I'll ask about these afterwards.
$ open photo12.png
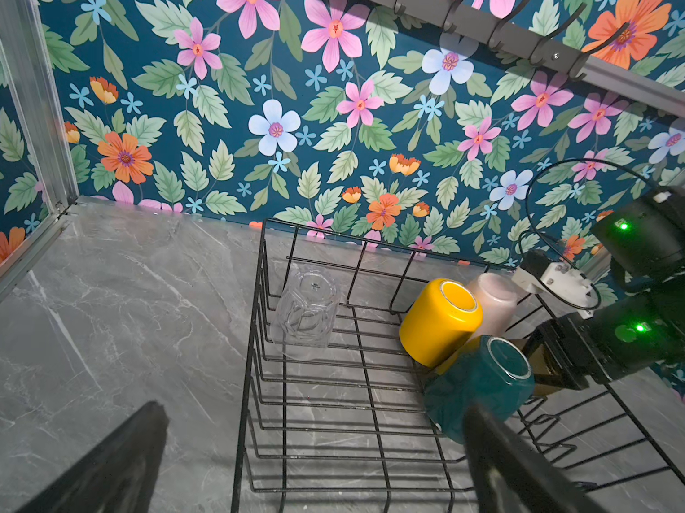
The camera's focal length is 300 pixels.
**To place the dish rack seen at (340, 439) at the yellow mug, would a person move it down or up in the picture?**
up

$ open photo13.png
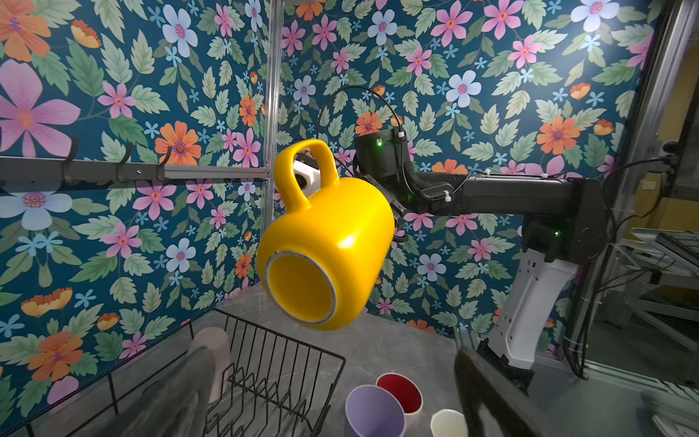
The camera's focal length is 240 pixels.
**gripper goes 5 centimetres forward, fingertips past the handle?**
nope

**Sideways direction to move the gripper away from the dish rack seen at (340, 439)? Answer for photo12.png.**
left

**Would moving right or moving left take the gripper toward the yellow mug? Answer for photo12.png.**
right

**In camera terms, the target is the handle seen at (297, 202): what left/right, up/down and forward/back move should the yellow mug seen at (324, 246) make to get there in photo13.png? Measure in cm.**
left: 1.7 centimetres, up: 2.4 centimetres, forward: 1.3 centimetres

